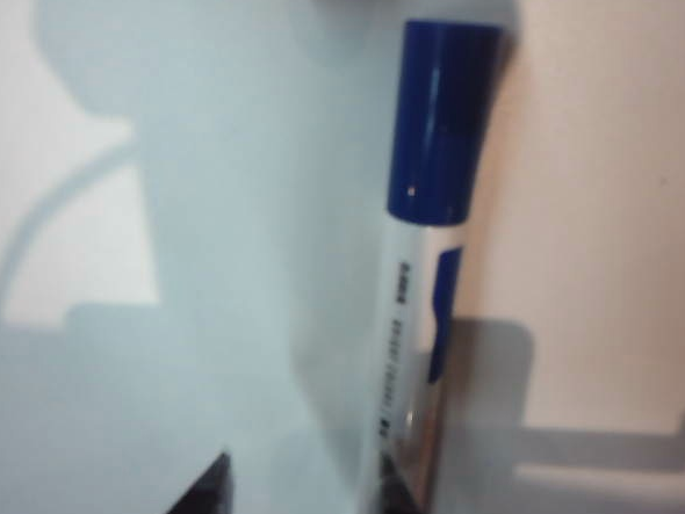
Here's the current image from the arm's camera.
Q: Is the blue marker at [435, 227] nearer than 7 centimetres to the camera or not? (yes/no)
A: No
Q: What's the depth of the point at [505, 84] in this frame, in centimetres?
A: 9.1
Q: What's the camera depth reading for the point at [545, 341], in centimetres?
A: 11.0
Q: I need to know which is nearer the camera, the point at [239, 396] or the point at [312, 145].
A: point at [312, 145]
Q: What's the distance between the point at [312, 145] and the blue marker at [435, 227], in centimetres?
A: 2.8
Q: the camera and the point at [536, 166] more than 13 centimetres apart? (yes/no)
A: No
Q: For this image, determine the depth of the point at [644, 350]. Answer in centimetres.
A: 10.8
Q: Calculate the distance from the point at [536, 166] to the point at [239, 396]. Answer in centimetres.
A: 8.4
